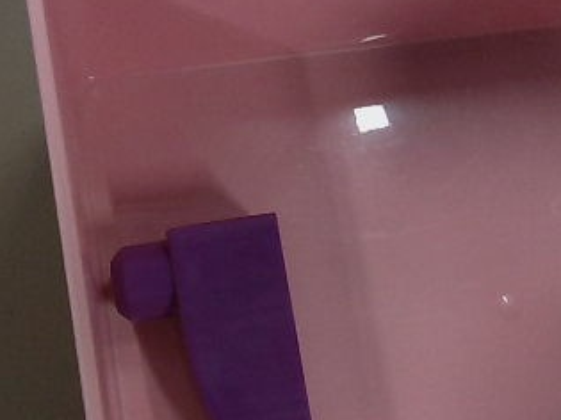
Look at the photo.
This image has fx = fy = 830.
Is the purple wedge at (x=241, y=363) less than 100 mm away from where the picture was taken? no
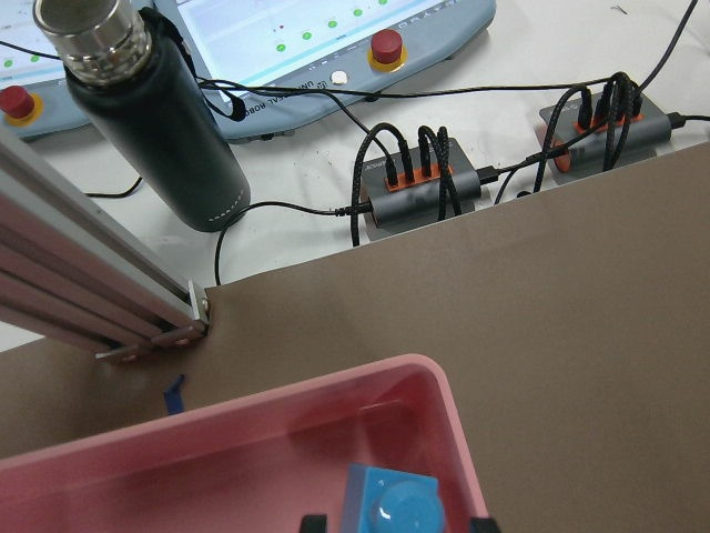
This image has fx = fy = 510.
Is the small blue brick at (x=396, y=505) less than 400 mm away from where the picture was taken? yes
